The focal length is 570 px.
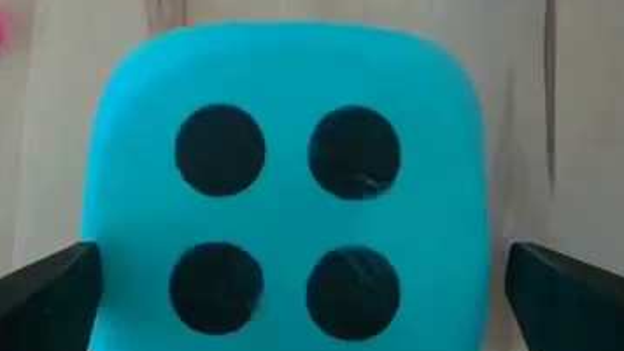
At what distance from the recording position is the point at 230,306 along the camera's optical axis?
0.346ft

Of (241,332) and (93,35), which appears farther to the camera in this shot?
(93,35)

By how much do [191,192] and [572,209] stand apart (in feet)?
0.43

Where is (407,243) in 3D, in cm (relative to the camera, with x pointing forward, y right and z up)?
(10.7, 1.7, -1.2)

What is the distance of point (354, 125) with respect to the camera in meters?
0.11

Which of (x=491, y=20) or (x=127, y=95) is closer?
(x=127, y=95)

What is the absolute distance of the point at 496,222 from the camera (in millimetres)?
185

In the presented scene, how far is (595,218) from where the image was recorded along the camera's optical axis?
0.19m

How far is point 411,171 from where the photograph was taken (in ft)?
0.36

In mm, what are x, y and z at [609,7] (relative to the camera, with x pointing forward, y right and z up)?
(190, 95, 54)

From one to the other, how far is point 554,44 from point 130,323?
0.513 feet

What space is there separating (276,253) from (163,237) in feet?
0.07

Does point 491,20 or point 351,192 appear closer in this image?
point 351,192

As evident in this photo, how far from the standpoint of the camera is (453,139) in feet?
0.36

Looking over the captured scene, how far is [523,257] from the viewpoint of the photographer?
0.11m

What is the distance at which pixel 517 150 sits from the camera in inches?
7.35

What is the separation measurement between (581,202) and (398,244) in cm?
10.4

